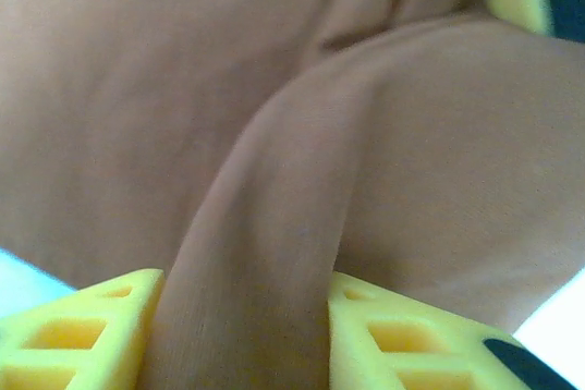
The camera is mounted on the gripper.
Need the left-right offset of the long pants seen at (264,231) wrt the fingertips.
Right by 0.005 meters
